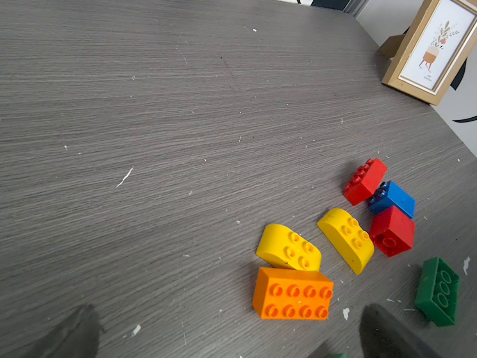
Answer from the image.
the green brick at pixel 440,281 width across ... 4.7 centimetres
the green brick at pixel 440,281 or the orange brick at pixel 292,294 in front ... the orange brick
the yellow brick at pixel 339,226 span across ... 3.6 centimetres
